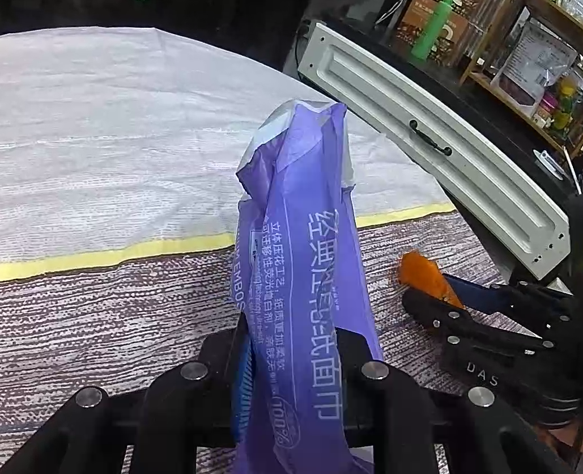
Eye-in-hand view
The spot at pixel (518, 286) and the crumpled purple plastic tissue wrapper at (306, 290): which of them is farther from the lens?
the spot at pixel (518, 286)
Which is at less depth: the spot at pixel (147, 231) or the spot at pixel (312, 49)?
the spot at pixel (147, 231)
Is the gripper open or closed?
Closed around the purple wrapper, it appears
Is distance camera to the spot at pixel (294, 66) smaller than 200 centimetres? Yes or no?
yes
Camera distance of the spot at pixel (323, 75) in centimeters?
approx. 79.6 centimetres
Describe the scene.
A crumpled purple plastic wrapper with white Chinese text stands upright between black gripper parts, over a surface that is part white and part dark wood-grain with a yellow strip between. An orange object sits by black mechanical parts on the right. A pale slatted panel and shelves holding assorted items are in the background.
